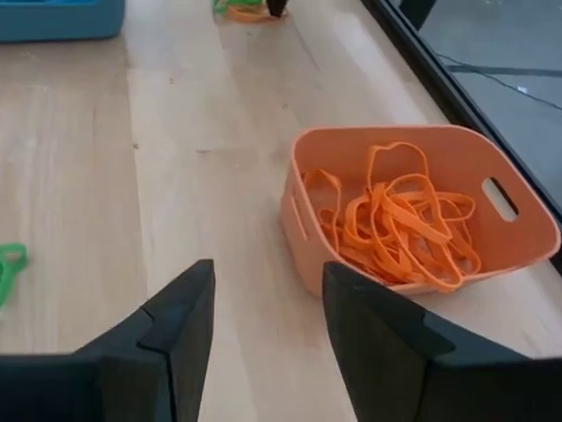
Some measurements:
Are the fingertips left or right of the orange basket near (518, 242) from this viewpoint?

left

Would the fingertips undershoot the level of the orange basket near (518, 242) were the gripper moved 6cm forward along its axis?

yes

